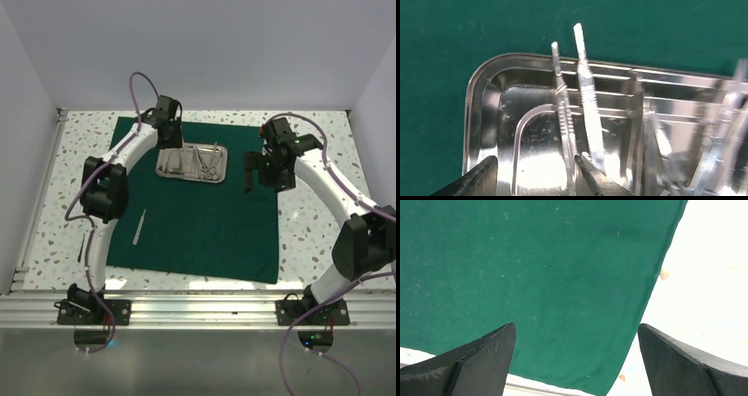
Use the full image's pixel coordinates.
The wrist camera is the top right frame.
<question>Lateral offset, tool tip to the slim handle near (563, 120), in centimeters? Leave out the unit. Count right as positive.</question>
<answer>+1.9</answer>
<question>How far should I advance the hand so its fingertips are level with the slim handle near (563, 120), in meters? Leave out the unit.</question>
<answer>0.047</answer>
